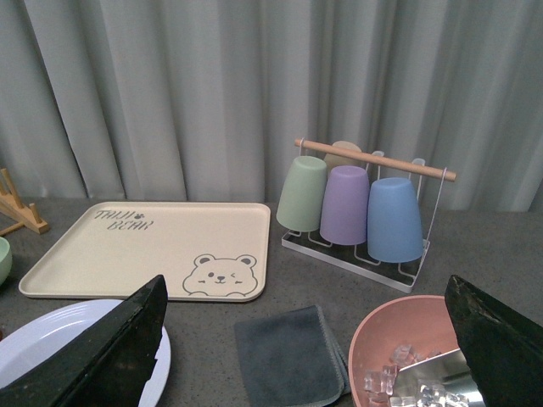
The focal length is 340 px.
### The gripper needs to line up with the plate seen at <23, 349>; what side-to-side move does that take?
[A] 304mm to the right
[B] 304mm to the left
B

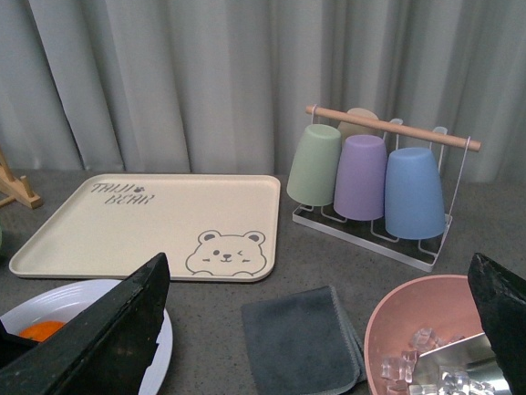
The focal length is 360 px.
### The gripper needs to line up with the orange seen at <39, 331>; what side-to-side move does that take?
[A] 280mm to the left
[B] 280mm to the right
A

